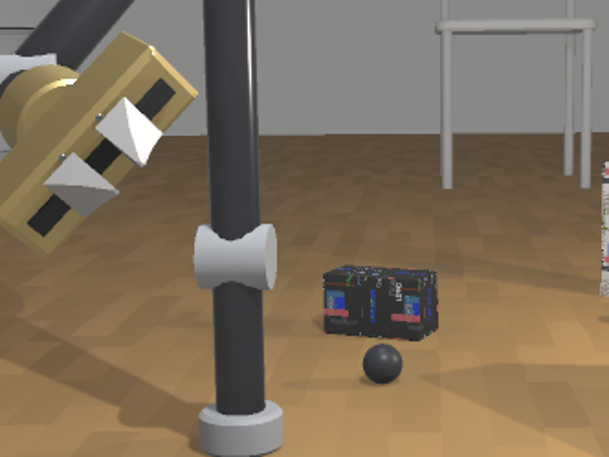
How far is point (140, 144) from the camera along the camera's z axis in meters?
0.721

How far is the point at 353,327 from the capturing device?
1438mm

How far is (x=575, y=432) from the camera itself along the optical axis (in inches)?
40.95

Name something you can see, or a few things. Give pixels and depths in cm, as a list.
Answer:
- box (380, 301): 141.6 cm

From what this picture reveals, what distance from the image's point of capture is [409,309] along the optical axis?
1.400 metres

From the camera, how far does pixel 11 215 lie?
731 mm

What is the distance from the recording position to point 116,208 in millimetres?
2832

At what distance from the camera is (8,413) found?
1.152 metres

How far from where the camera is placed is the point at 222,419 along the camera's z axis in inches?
39.21
